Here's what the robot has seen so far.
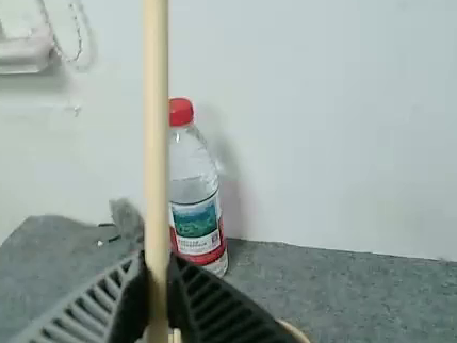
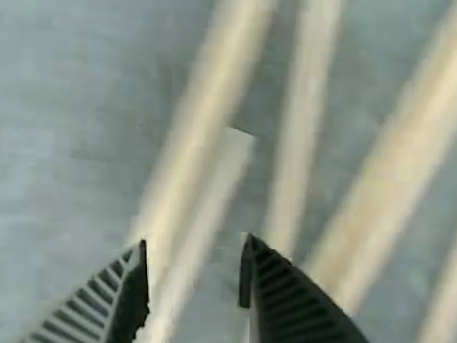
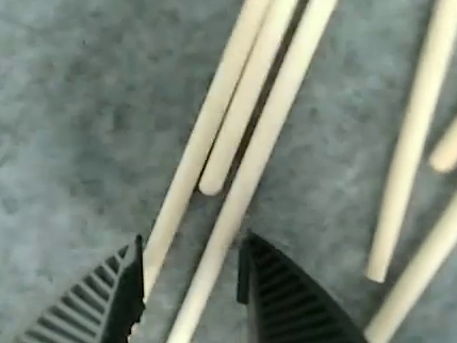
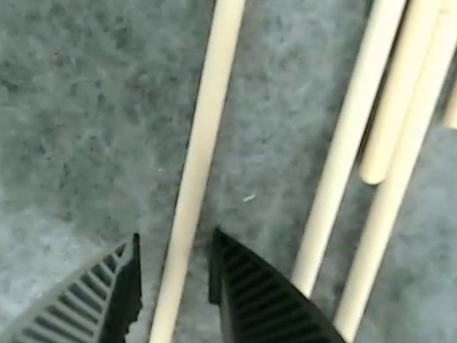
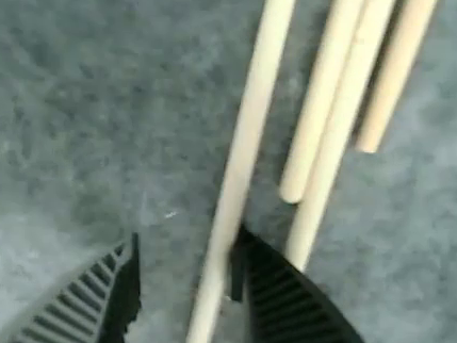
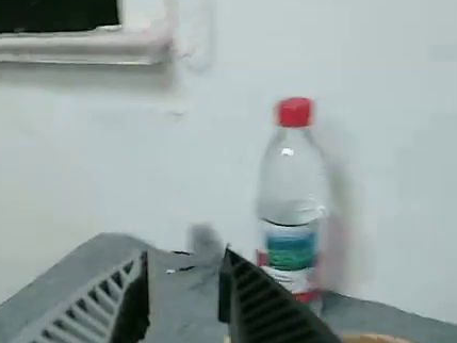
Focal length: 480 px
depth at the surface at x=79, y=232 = 0.675 meters
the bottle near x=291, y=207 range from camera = 0.419 meters
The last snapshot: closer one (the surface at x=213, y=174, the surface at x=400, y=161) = the surface at x=400, y=161
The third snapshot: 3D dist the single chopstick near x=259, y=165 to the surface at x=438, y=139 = 0.043 meters
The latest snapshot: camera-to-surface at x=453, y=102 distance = 0.419 meters
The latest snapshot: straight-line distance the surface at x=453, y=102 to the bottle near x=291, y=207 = 0.158 meters
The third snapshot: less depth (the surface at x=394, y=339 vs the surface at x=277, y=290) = the surface at x=277, y=290
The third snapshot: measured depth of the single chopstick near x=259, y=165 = 0.123 meters
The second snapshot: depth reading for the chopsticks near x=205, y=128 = 0.167 meters
